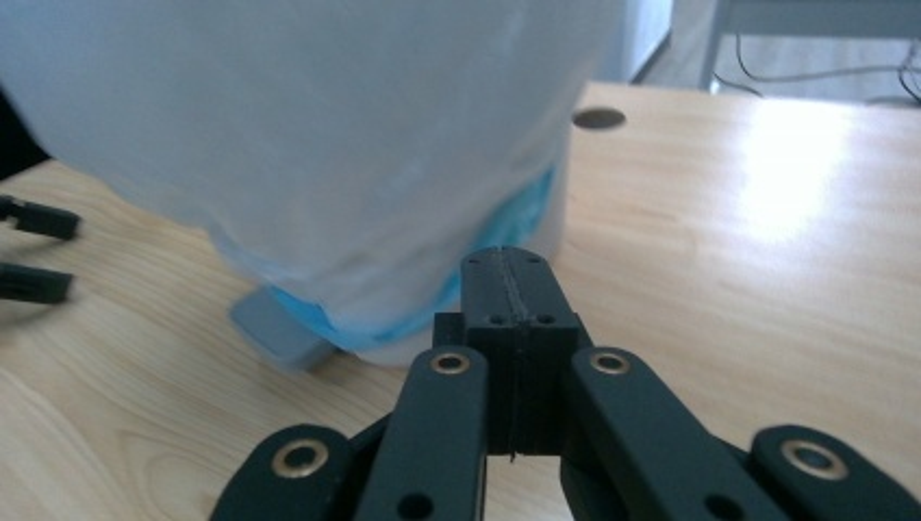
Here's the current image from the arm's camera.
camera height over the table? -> 0.205 m
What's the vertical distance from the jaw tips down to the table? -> 0.126 m
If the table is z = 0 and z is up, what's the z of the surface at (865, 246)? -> 0.000 m
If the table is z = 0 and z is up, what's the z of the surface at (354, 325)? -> 0.044 m
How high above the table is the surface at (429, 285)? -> 0.065 m
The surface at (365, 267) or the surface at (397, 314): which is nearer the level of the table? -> The surface at (397, 314)
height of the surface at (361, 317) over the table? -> 0.050 m
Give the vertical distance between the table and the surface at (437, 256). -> 0.080 m
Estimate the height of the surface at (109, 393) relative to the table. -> 0.000 m
